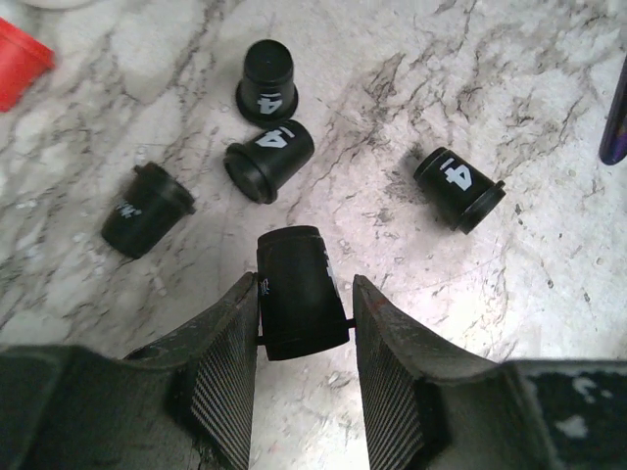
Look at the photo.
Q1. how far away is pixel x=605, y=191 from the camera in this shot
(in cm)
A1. 23.9

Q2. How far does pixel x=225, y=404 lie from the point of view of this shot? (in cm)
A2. 8.6

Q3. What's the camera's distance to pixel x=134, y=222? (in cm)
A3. 18.2

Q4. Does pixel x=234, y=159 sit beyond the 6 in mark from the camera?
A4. Yes.

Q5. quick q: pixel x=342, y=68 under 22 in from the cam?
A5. Yes.

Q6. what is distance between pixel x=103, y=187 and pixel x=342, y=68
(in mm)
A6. 160

